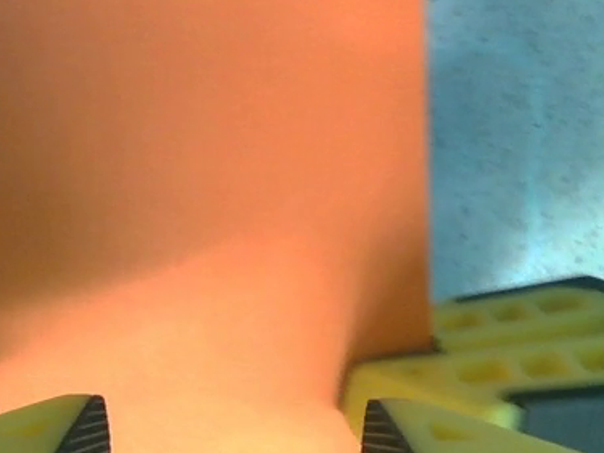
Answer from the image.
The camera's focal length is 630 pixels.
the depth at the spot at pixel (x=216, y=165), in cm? 12.2 cm, roughly.
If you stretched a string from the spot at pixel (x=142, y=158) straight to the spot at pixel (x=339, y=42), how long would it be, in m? I get 0.047 m.
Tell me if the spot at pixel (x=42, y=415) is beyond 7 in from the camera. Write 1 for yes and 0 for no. 0
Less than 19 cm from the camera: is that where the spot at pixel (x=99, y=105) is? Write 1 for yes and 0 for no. 1
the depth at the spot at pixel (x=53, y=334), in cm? About 10.9 cm from the camera.
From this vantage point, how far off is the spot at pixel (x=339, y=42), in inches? 5.1 in, roughly.
